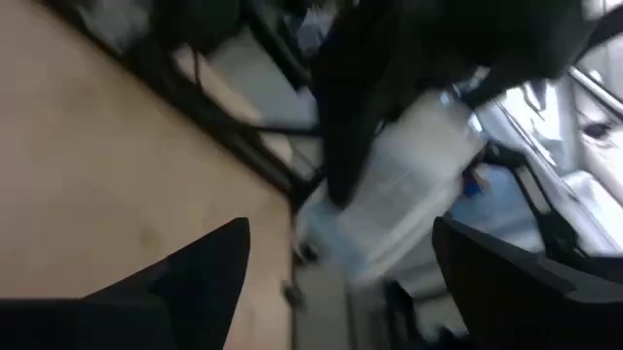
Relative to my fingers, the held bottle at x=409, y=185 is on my right.
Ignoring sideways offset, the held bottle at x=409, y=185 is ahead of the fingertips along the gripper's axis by 2.0 inches.
